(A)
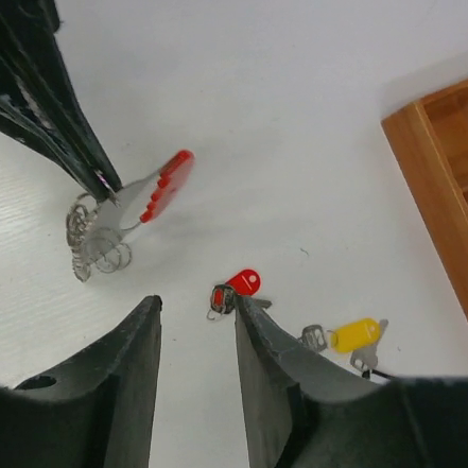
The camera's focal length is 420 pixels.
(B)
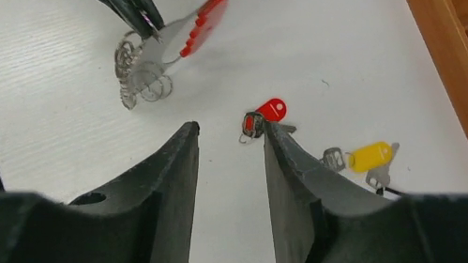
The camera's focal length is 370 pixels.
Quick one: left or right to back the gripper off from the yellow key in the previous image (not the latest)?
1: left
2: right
1
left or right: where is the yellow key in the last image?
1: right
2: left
1
